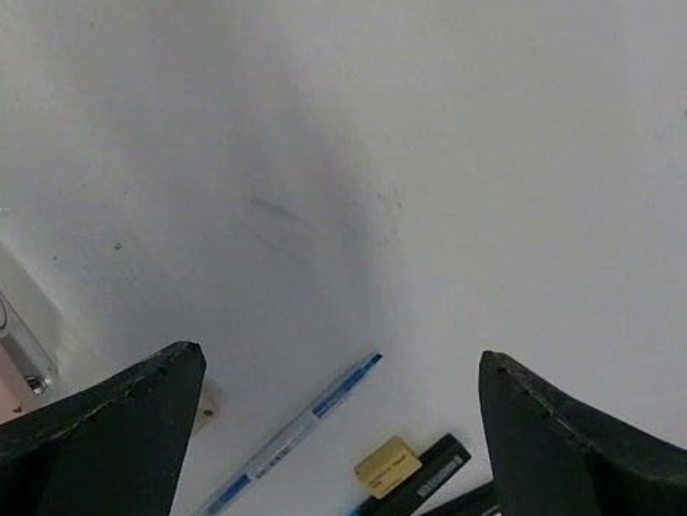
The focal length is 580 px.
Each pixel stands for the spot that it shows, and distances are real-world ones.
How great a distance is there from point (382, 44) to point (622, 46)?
0.393 feet

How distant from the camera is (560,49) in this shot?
0.257 metres

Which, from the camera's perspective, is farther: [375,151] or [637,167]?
[637,167]

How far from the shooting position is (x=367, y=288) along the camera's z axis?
0.276 m

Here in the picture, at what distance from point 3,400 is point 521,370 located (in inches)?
6.97

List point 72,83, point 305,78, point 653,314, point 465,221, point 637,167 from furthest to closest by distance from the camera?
point 653,314
point 637,167
point 465,221
point 305,78
point 72,83

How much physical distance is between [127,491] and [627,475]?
85 mm

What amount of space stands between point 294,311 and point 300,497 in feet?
0.399

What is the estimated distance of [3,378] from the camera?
0.658 feet

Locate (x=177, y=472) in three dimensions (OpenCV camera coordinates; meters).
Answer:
(-0.038, 0.050, 0.132)

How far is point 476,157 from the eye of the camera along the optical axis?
0.265 m

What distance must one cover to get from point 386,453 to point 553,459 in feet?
0.800

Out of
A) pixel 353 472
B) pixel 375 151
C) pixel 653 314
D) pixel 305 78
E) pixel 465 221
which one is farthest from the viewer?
pixel 653 314

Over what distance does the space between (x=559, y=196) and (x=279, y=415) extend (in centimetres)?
17.9

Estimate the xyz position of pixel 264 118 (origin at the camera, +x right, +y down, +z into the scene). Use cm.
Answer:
(-3.0, -5.3, 22.7)

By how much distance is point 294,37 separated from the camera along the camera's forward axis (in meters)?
0.219

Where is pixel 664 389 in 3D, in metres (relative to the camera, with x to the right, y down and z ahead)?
(0.227, 0.093, 0.395)

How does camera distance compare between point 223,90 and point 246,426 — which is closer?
point 223,90

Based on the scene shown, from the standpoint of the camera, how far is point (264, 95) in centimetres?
22.4

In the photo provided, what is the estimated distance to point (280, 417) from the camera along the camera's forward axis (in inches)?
11.46

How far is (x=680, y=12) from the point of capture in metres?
0.269

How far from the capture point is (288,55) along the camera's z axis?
22.1 centimetres
